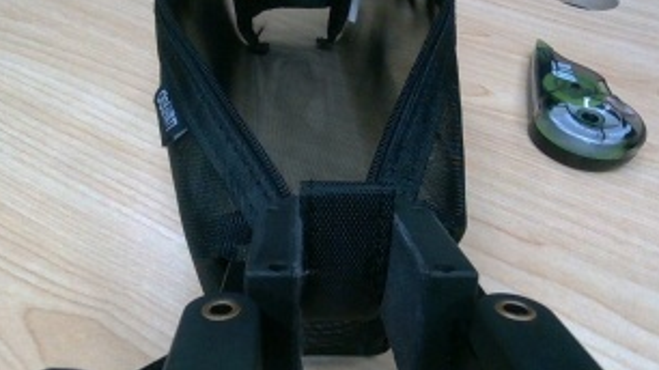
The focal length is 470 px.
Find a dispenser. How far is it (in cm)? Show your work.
Location: (584, 106)
Endpoints: (533, 90), (636, 152)
Size in the image = √((636 − 533)² + (152 − 90)²) = 120 px
True size ≈ 5.7 cm
Distance = focal length × true size / size in the image = 470 × 5.7 / 120 = 22.3 cm
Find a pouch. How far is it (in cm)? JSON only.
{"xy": [313, 97], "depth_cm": 24.0}
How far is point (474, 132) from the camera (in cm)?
23.4
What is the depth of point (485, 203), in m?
0.202
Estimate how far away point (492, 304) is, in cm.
7.3
